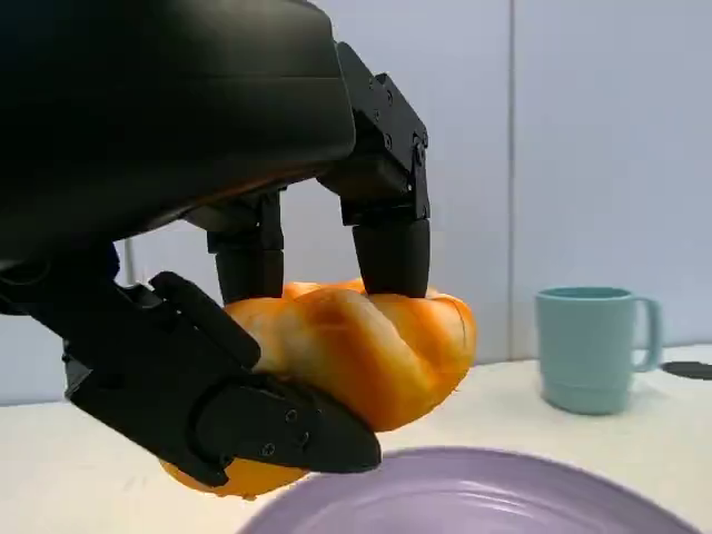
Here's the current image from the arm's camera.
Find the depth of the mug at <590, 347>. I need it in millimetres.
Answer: 319
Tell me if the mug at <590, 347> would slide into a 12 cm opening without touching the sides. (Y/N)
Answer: Y
